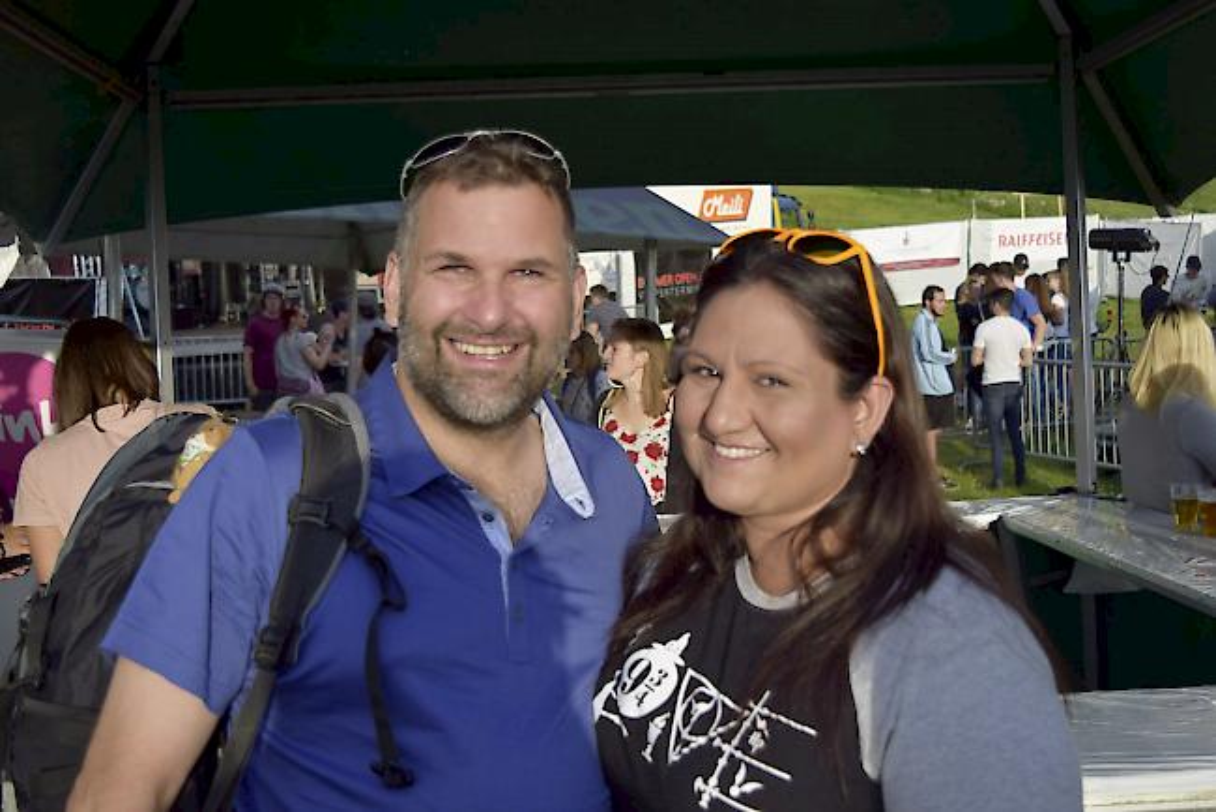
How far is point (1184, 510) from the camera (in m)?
4.107
